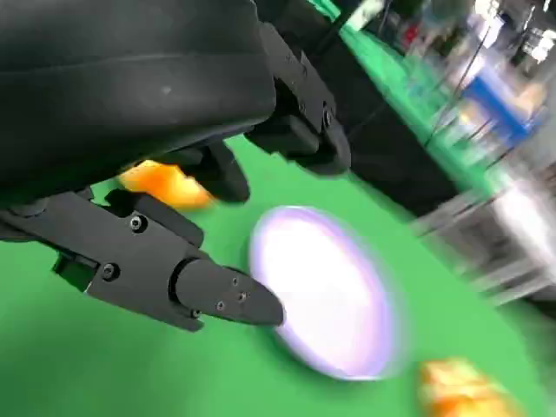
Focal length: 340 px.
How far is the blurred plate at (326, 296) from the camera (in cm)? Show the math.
Actual span ~ 18.7 cm
Edges: (290, 206), (361, 379)
Span in the image = sqrt((361 - 290)**2 + (379 - 206)**2) = 187 px
Distance = focal length * actual span / span in the image = 340 * 18.7 / 187 = 34.0 cm
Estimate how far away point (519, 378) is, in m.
0.521
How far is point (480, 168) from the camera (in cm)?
95.8
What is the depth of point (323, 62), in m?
0.912
